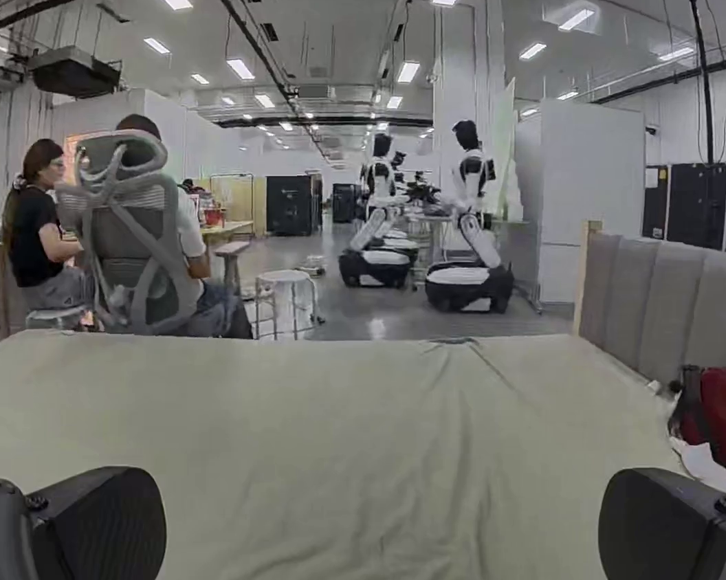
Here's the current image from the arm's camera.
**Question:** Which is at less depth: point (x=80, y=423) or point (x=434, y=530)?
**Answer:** Point (x=434, y=530)

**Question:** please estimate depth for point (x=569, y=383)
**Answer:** 0.834 m

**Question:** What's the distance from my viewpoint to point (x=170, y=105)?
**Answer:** 6.199 m

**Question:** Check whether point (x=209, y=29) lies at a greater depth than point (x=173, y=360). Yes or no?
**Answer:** Yes

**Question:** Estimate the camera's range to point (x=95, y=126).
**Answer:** 5.578 m

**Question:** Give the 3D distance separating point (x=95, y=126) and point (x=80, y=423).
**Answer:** 7.229 m

